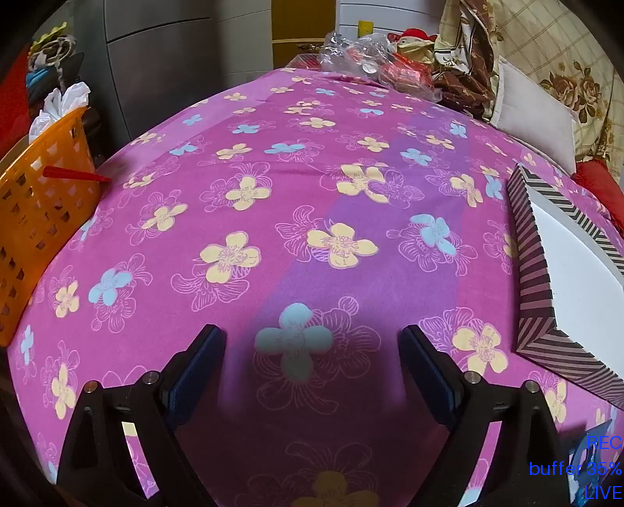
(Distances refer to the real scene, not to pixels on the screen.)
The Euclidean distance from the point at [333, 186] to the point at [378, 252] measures 7.6 cm.
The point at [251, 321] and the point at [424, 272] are 10.9 cm apart.
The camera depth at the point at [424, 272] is 14.2 cm.
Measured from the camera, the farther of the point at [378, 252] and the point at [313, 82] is the point at [313, 82].
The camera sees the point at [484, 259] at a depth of 15.0 cm.
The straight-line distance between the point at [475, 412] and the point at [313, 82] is 56.9 cm.
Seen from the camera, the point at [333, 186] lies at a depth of 19.5 cm.
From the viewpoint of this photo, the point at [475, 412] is 4.8 cm away.
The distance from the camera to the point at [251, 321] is 12.3 cm.
